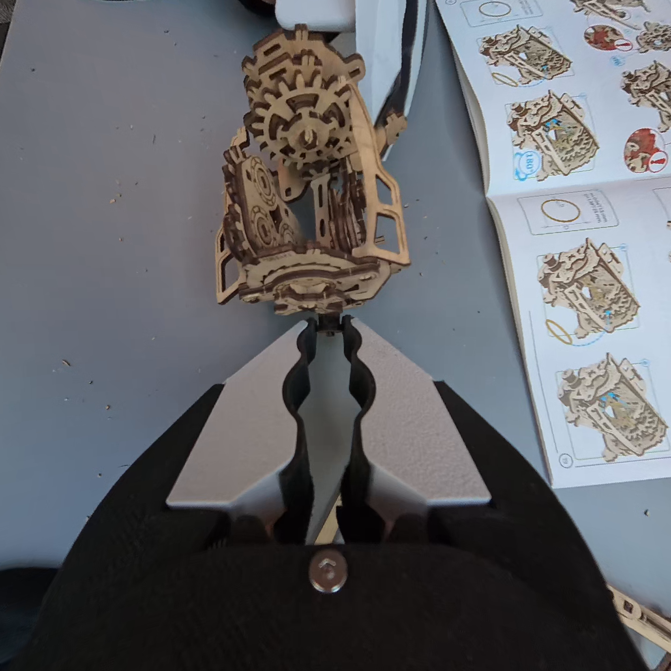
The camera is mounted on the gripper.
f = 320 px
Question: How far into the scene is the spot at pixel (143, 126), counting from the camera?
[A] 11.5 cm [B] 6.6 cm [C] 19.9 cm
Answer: C

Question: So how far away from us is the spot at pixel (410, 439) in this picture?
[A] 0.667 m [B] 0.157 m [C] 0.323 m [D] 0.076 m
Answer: D

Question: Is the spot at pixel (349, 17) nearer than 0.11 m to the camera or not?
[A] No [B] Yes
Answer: A

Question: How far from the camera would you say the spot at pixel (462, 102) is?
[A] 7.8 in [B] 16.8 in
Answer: A

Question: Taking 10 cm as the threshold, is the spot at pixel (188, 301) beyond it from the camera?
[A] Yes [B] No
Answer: A

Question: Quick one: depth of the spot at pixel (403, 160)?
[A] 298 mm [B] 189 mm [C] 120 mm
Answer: B

